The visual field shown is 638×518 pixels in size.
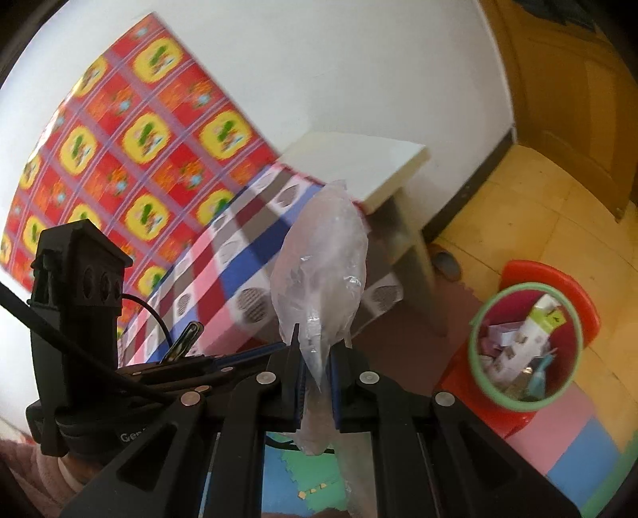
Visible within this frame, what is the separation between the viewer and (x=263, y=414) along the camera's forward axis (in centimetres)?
6.5

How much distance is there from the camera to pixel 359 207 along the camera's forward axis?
0.314 m

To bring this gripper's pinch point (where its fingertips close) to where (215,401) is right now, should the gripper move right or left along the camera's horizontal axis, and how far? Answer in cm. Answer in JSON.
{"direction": "left", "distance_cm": 3.6}

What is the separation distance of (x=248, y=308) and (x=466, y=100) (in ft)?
3.941

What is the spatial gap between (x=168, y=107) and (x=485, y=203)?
4.470 feet

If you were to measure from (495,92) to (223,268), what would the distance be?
1540 millimetres

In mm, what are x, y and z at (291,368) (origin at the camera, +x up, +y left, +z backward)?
(-39, 11, -88)

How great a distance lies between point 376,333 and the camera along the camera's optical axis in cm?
100.5

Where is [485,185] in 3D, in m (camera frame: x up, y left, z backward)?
(0.441, -0.913, -1.073)

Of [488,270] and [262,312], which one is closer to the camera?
[262,312]

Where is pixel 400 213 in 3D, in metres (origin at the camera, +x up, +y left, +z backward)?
(0.089, -0.137, -0.394)

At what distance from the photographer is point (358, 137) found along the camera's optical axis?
42.9cm

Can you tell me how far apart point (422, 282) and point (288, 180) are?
1.319ft

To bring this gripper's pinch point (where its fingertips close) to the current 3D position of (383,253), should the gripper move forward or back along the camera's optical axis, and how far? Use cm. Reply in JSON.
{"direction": "forward", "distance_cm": 21.6}

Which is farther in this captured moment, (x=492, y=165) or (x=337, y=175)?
(x=492, y=165)

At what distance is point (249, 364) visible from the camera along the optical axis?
13.3 cm

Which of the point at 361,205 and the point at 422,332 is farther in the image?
the point at 422,332

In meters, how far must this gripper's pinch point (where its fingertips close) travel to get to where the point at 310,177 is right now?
0.353

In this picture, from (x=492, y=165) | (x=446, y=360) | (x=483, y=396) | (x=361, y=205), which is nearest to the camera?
(x=361, y=205)

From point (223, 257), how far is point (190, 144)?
0.317 meters

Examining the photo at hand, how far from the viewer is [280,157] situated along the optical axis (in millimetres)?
588

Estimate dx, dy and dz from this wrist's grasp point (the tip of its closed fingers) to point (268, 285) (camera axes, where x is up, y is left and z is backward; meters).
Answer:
(0.011, 0.067, -0.184)

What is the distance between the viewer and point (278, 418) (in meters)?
0.065

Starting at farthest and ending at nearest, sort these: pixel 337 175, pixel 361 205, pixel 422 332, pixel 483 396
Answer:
pixel 422 332 → pixel 483 396 → pixel 337 175 → pixel 361 205

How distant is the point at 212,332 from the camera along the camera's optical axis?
0.324m

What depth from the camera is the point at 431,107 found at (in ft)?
2.378

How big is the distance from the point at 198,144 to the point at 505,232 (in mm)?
1226
